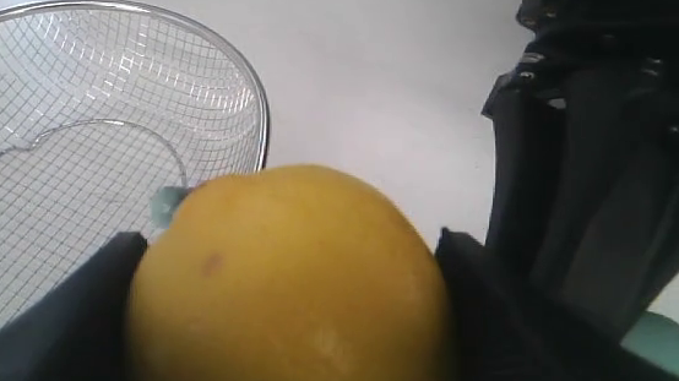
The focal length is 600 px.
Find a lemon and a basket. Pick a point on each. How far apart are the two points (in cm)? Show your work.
Lemon: at (289, 304), depth ≈ 8.5 cm
Basket: at (140, 12), depth ≈ 35.2 cm
Gap in the image plane ≈ 12.0 cm
Depth gap = 35.2 − 8.5 = 26.7 cm
Straight-line distance = √(gap in the image plane² + depth gap²) = √(12.0² + 26.7²) = 29.3 cm
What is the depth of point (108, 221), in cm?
32.4
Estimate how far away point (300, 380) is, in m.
0.081
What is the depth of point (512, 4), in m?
0.515
